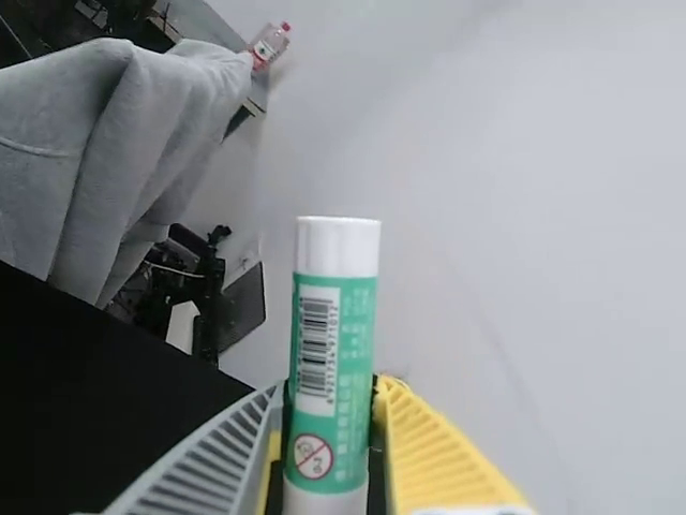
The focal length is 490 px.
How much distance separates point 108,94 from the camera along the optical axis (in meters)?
0.43

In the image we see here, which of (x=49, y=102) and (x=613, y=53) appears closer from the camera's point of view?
(x=49, y=102)

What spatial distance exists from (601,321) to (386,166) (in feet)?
2.00

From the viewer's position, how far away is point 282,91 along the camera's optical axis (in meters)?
1.47

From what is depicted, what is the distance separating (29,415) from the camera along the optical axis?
0.42m

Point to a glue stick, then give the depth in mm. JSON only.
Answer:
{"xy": [337, 311], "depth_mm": 141}

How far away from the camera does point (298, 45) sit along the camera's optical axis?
58.02 inches

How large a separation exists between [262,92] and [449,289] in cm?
92.3

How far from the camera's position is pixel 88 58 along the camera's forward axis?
38.3 cm

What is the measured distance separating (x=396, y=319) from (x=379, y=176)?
378 millimetres

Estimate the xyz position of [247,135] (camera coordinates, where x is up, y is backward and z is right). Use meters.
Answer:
(0.362, -1.507, -0.261)

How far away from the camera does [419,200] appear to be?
3.432 ft

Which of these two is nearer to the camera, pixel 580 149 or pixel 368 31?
pixel 580 149

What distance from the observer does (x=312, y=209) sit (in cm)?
125.4

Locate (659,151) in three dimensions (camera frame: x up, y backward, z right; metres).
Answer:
(0.155, -0.750, 0.504)

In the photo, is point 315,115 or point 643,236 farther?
point 315,115

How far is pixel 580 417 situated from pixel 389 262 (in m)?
0.47

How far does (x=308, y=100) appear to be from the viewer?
1415mm
